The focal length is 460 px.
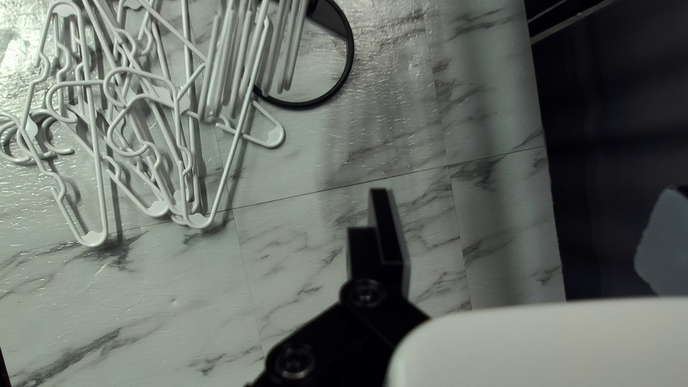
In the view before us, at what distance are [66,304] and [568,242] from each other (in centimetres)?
83.1

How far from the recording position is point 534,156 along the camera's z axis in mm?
695

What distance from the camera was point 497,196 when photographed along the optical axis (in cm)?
68.3

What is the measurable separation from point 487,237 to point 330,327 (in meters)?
0.620

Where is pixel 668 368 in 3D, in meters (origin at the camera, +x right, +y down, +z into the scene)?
(0.046, 0.025, 0.066)

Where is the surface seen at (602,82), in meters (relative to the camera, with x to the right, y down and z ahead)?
(0.392, -0.169, 0.722)

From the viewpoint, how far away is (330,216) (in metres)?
0.629

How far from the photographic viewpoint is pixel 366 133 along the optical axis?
638 mm

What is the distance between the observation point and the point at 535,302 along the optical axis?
2.296 ft

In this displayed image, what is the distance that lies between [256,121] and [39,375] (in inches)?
16.44

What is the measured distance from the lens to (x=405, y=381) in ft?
0.227

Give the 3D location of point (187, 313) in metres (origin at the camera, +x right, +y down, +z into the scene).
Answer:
(-0.205, 0.157, 0.588)

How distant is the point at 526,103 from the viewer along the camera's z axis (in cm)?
69.0

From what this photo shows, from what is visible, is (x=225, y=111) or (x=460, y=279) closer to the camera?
(x=225, y=111)

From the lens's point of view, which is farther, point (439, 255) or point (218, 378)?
point (439, 255)

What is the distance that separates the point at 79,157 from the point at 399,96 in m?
0.422

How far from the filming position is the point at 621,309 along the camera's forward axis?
0.078m

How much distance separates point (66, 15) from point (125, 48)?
2.91 inches

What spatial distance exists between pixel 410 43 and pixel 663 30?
319 mm

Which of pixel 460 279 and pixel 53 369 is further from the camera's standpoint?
pixel 460 279

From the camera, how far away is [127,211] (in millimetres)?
569
